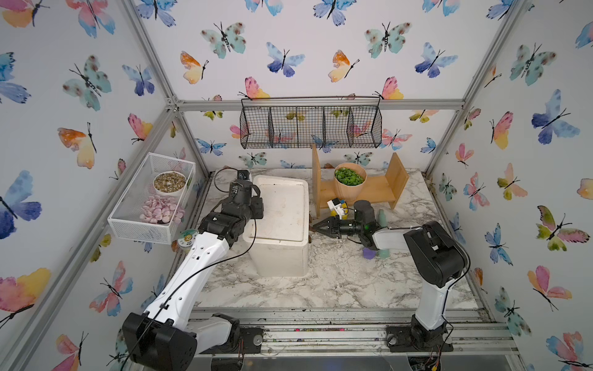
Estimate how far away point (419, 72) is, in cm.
88.3
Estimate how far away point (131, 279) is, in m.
0.752
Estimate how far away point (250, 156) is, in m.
1.208
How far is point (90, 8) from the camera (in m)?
0.617
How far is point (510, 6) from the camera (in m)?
0.723
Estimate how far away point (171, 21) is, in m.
0.750
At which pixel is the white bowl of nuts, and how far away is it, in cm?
(168, 183), 73.6 cm
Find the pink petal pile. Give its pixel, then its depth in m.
(156, 208), 0.636 m
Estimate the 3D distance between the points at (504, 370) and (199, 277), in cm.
94.4
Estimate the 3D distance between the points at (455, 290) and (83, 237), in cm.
114.1
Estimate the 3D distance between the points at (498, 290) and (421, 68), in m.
0.844
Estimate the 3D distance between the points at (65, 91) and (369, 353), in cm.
109.6
